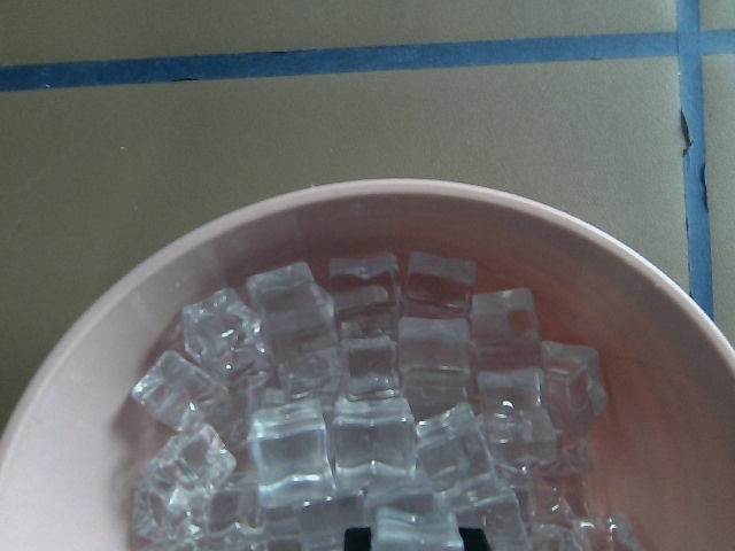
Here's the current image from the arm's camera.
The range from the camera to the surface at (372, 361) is 6.7 in.
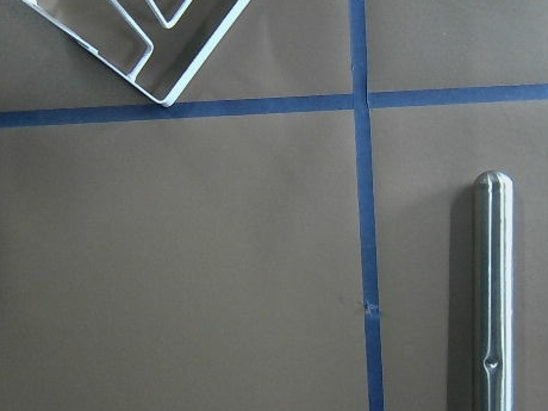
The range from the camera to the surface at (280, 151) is 14.0 in.
